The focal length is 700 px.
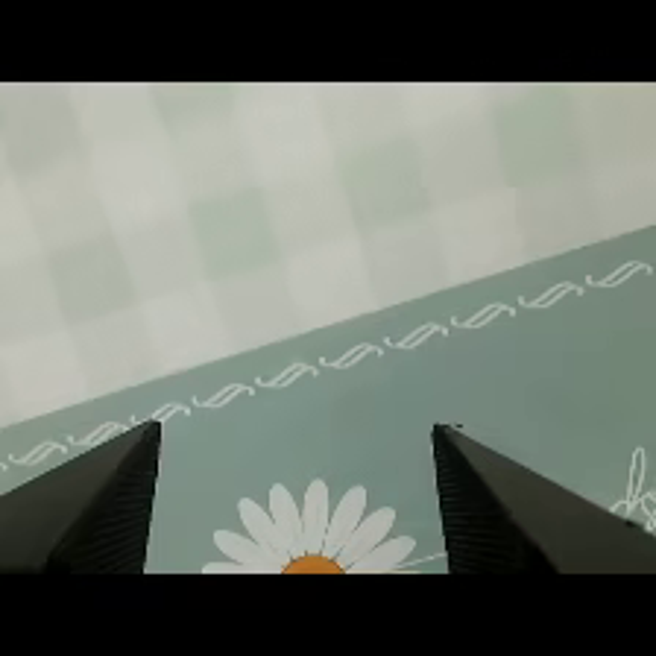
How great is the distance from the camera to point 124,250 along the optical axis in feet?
1.125

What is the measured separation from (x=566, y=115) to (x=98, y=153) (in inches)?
8.72

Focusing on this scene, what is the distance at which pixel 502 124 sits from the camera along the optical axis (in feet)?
1.082

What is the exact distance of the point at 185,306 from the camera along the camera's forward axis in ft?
1.138

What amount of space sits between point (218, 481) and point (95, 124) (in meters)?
0.185

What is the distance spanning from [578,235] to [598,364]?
0.065 metres

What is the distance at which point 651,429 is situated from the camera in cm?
35.3

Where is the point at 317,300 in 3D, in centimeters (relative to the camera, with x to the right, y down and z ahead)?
(0.6, -1.9, 34.6)

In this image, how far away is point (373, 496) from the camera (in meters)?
0.361

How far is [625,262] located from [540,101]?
3.44 inches

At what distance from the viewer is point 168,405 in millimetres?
355

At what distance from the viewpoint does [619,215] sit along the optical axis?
1.103 ft

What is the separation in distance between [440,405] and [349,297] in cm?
7.1

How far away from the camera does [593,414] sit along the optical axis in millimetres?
353

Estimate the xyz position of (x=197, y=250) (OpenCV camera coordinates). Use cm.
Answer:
(-5.2, -4.3, 34.2)

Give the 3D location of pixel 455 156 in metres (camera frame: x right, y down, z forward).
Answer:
(0.071, -0.086, 0.333)

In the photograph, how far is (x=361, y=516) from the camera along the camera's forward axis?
36.2cm

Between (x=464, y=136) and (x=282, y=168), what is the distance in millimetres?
87
